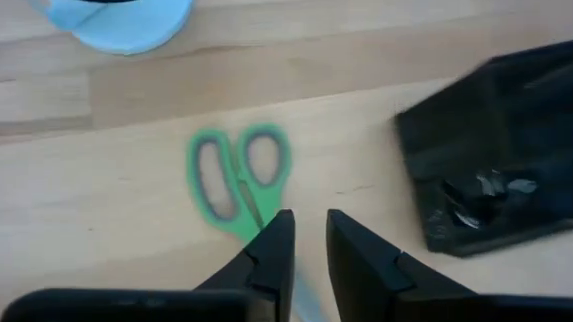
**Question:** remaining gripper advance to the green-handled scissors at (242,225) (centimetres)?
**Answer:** 10.7

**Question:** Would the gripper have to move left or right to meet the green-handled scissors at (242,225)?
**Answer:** left

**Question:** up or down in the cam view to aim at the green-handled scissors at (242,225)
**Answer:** down

